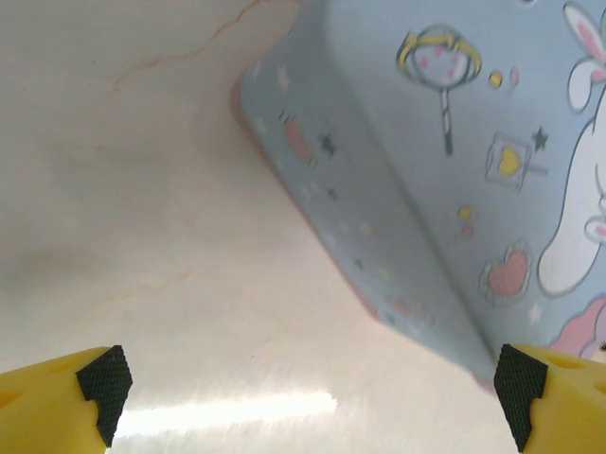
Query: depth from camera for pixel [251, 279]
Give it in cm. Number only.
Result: 14.3
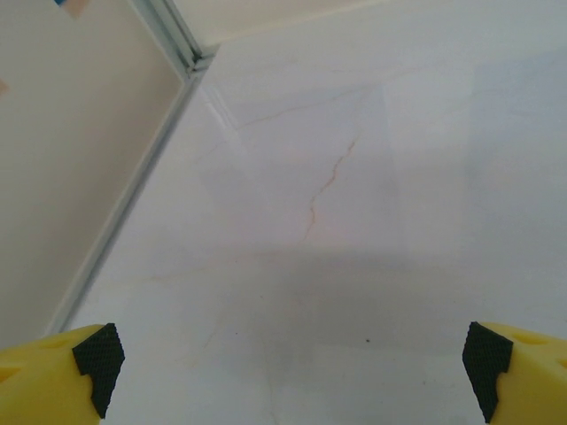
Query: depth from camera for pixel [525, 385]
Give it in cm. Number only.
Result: 7.1
